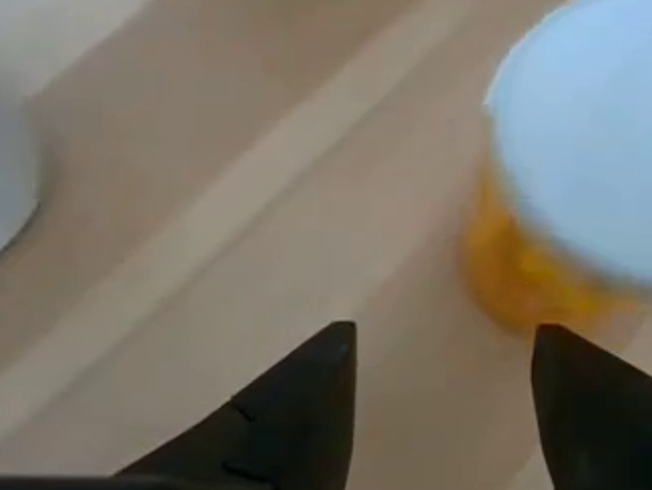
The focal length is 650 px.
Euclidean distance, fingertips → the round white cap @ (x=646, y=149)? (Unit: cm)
4.6 centimeters from the fingertips.
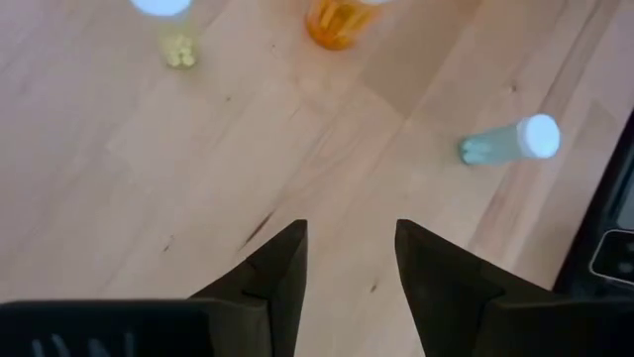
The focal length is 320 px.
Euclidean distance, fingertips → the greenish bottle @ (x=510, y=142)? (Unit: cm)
14.7 centimeters from the fingertips.
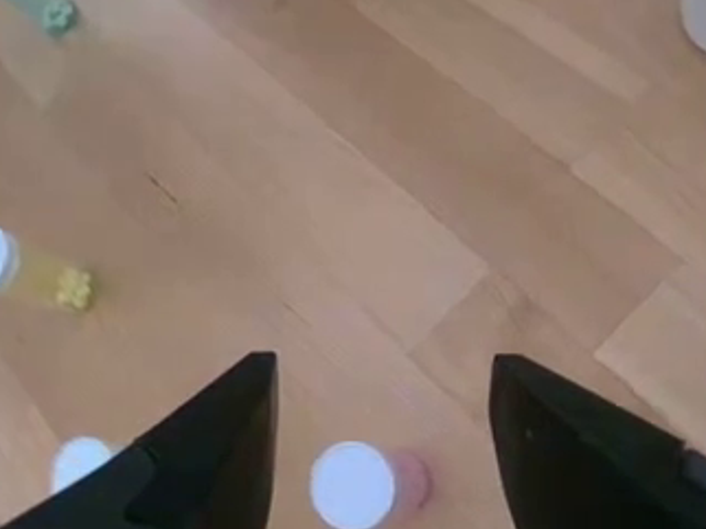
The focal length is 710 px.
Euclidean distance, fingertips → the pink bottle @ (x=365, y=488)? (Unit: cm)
11.0 centimeters from the fingertips.
